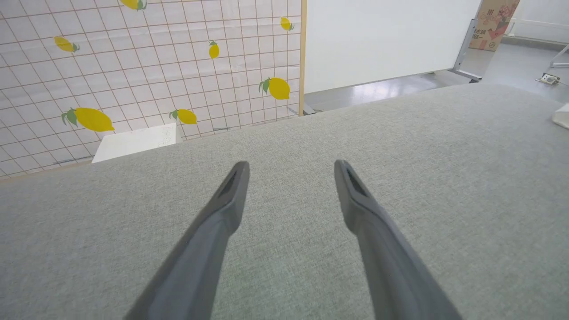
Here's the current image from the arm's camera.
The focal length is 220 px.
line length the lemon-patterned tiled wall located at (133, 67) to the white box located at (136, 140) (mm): 215
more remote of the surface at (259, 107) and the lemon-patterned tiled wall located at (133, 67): surface at (259, 107)
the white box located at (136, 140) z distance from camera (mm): 659
